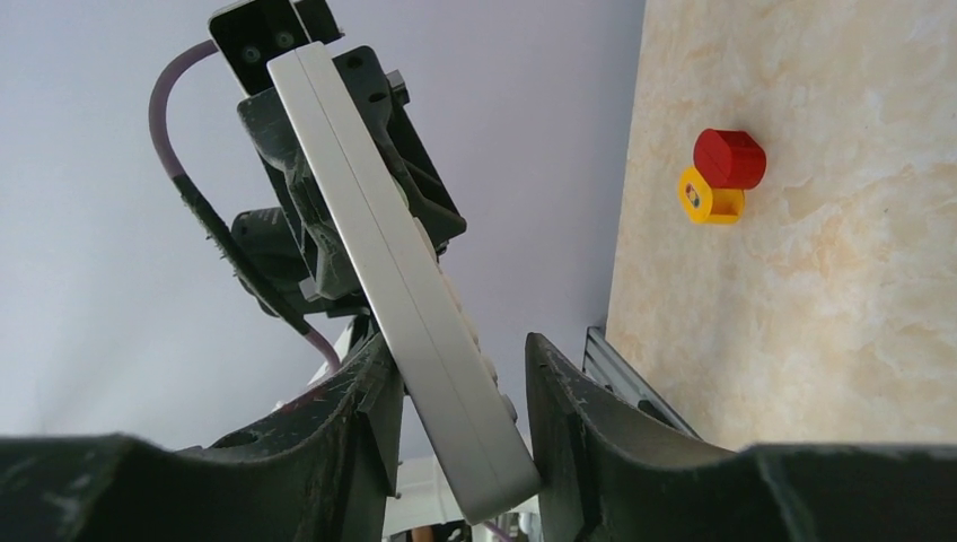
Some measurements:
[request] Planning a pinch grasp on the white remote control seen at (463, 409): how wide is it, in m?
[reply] Around 0.019 m.
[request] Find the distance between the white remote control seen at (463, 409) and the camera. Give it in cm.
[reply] Around 11.0 cm.
